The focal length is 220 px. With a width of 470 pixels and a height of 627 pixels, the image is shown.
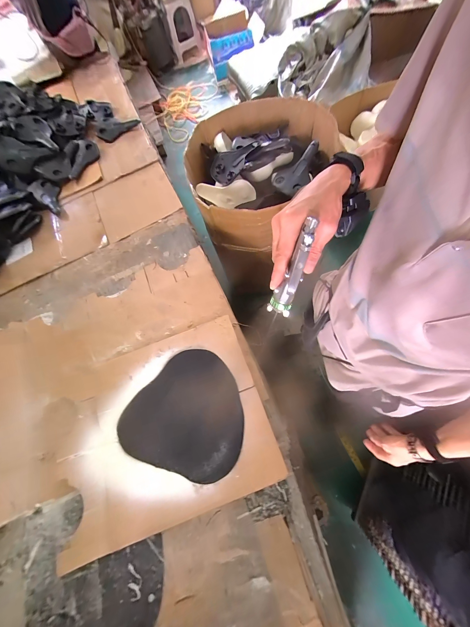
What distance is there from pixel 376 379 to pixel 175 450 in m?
0.54

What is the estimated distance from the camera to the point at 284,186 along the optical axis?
986mm

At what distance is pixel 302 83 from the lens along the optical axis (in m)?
1.66

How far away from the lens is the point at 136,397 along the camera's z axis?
68.3 cm

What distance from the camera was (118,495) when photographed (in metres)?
0.61

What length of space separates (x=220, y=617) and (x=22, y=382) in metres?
0.83

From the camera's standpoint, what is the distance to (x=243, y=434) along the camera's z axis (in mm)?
631

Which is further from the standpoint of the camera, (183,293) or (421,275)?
(183,293)

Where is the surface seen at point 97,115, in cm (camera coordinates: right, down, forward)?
(-81.7, -117.3, 132.9)

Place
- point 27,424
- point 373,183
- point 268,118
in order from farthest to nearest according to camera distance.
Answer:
point 268,118, point 27,424, point 373,183

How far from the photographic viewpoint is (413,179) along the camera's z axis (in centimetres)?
25.2

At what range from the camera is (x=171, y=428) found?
63.8cm

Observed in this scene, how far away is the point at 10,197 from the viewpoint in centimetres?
106.0

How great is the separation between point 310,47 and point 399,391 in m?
2.40

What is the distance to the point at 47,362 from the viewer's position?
768mm

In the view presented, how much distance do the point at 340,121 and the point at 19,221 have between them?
74.83 inches

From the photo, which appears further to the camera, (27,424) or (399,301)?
(27,424)

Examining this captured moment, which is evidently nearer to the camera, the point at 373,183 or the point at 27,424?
the point at 373,183

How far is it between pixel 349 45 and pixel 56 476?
2.87m

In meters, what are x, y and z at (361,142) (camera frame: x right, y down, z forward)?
(0.779, -1.052, 1.380)

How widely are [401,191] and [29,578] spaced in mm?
1131

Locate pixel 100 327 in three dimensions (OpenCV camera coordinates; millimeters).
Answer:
(-474, 50, 787)

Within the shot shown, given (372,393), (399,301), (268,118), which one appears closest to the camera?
(399,301)
